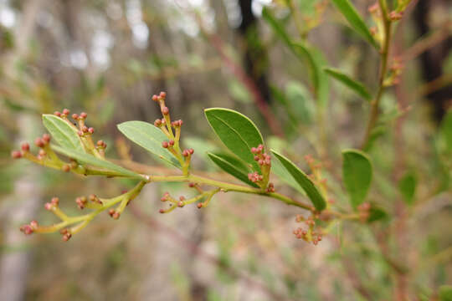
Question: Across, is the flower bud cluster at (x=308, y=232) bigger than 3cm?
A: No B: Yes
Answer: A

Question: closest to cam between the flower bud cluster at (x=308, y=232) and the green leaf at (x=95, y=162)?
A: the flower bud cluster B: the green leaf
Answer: B

